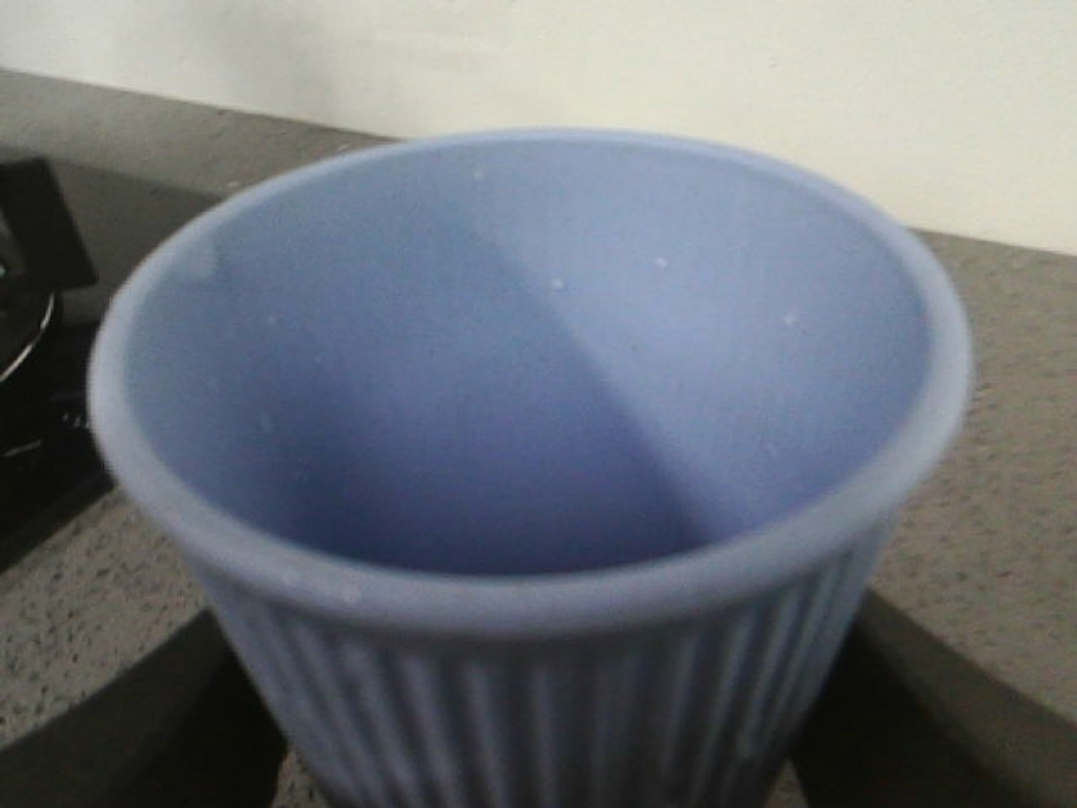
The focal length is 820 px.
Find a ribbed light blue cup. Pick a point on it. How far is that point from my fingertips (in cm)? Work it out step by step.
Where the fingertips would meet: pixel (549, 610), depth ≈ 11.7 cm
Ribbed light blue cup: pixel (529, 438), depth ≈ 13.3 cm
Ahead = object depth − fingertip depth = 13.3 − 11.7 = 1.6 cm
Right of the fingertips ≈ -0.3 cm
Down from the fingertips ≈ -2.3 cm
Straight-line distance = √(ahead² + right² + down²) = √(1.6² + (-0.3)² + (-2.3)²) = 2.8 cm
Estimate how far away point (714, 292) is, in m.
0.111
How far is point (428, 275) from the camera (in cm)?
11.6
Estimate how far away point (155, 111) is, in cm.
50.5
